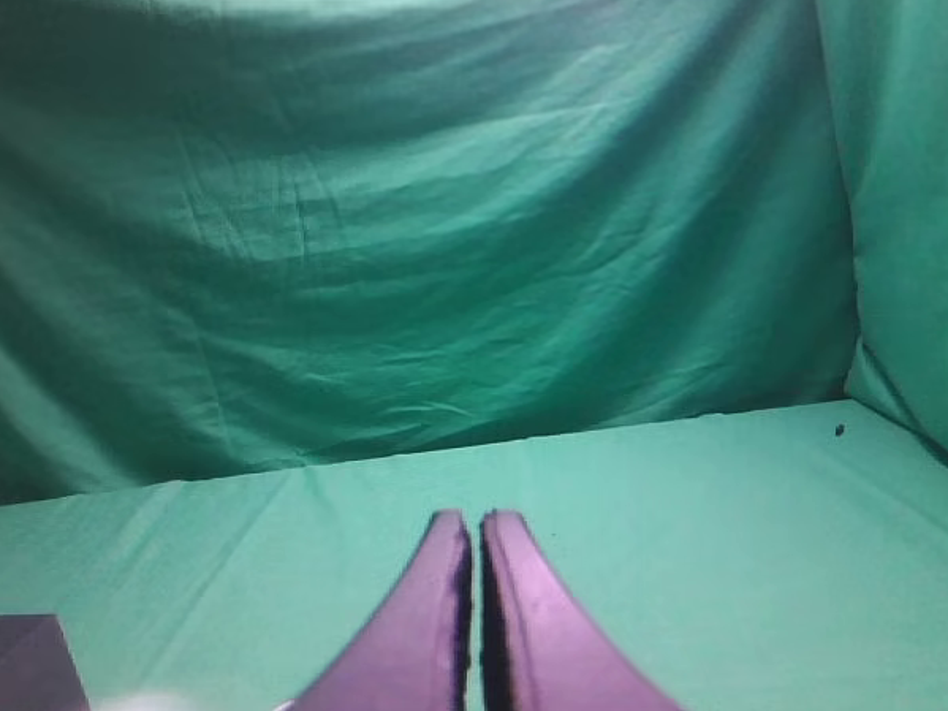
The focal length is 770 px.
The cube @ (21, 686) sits 14.6 in from the gripper's fingertips.
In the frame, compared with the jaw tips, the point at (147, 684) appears lower.
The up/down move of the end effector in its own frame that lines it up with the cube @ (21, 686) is 9.4 in down.
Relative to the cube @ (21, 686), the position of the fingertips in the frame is higher.
